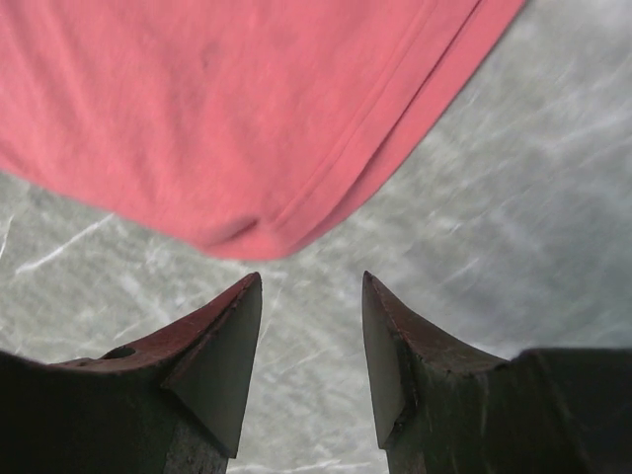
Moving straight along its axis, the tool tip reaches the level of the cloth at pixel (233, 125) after 10.3 centimeters.
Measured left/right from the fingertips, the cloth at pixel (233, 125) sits 4.6 centimeters left.
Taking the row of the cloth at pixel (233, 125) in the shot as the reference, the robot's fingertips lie below it.
